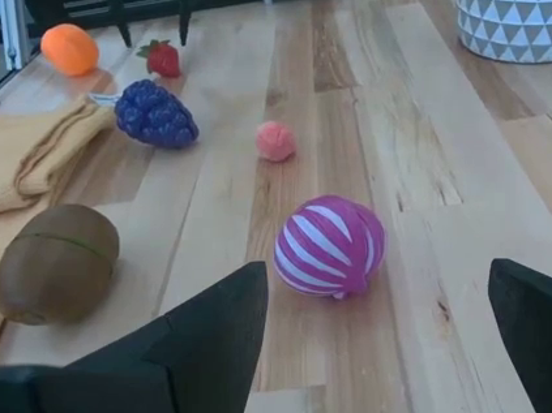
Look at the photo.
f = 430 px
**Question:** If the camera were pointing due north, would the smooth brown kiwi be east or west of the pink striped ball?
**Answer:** west

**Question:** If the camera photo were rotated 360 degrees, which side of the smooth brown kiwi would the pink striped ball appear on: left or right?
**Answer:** right

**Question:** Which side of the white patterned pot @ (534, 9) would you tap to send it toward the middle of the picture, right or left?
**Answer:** right

